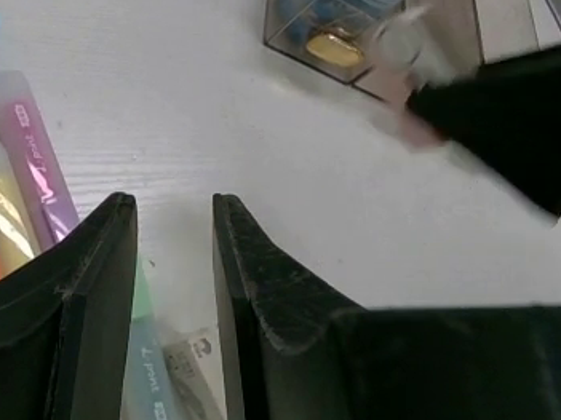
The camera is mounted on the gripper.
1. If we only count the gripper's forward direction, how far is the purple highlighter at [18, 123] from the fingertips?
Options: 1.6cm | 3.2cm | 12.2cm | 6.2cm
12.2cm
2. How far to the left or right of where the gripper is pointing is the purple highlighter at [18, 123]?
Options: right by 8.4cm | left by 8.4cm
left by 8.4cm
